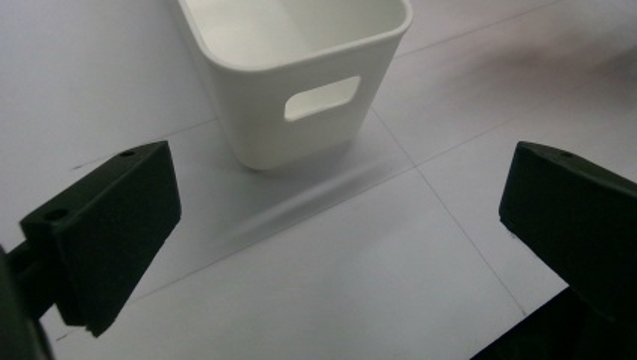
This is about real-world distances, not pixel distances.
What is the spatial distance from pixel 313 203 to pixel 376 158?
5.5 cm

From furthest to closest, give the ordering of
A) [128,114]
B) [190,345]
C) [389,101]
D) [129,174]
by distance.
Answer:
[389,101] > [128,114] > [190,345] > [129,174]

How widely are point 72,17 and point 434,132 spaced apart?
294mm

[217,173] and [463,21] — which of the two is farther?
[463,21]

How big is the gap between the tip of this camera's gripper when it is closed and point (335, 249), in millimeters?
94

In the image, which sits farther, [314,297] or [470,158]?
[470,158]

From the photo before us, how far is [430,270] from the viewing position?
190 millimetres

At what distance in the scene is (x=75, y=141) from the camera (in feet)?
0.676

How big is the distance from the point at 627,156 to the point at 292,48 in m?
0.268

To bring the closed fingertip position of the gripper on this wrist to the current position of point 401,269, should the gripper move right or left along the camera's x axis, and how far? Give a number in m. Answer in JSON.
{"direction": "right", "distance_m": 0.043}

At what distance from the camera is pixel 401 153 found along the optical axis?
226 mm

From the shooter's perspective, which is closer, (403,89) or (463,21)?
(403,89)

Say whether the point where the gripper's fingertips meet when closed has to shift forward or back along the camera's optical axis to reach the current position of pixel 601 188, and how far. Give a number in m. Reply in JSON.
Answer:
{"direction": "back", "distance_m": 0.044}

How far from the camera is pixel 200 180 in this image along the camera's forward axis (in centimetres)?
20.2

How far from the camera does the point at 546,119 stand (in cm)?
25.3

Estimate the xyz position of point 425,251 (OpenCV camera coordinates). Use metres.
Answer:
(0.064, 0.043, 0.195)

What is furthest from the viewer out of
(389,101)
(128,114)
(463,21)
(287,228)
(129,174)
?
(463,21)

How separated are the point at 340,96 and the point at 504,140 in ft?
0.411

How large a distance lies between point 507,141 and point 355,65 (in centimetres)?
15.4

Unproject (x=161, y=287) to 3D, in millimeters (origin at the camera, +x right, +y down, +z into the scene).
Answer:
(-83, 56, 171)

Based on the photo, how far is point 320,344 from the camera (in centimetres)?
16.6

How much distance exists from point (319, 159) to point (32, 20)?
0.248 metres

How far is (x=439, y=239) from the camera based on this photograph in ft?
0.654

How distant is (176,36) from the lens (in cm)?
25.6

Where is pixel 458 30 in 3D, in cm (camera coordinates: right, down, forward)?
(12.6, -13.5, 29.1)

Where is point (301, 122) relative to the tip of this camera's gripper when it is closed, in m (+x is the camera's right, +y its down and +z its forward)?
(-0.014, -0.026, 0.062)

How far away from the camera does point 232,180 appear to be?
0.204 meters
